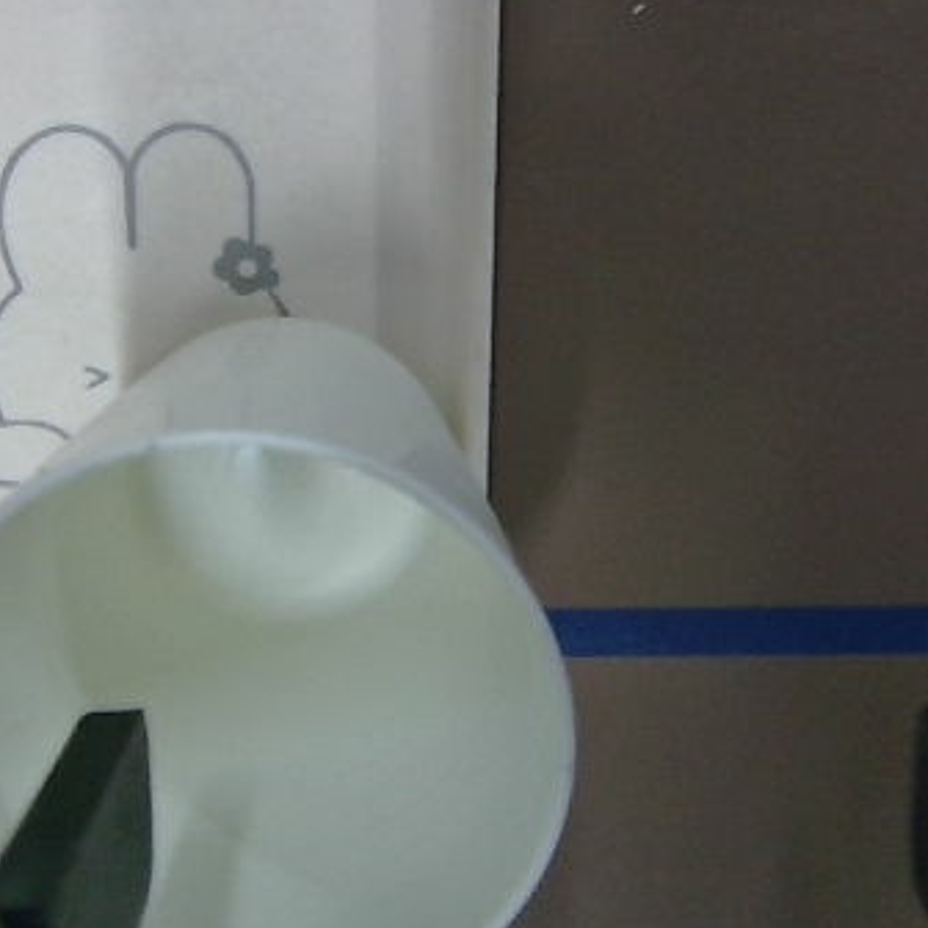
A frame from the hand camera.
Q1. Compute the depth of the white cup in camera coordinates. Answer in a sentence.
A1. The depth is 226 millimetres.

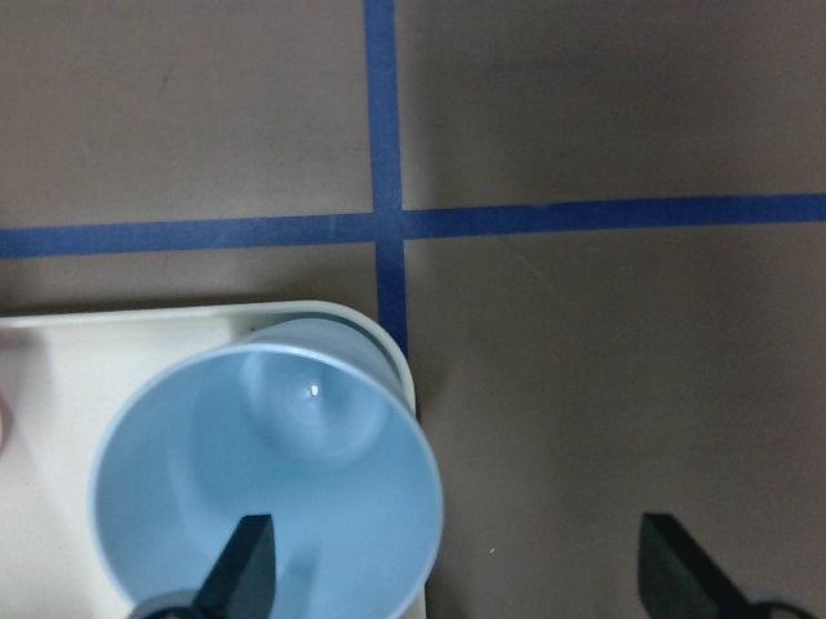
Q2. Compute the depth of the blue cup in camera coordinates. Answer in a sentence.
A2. The depth is 209 millimetres.

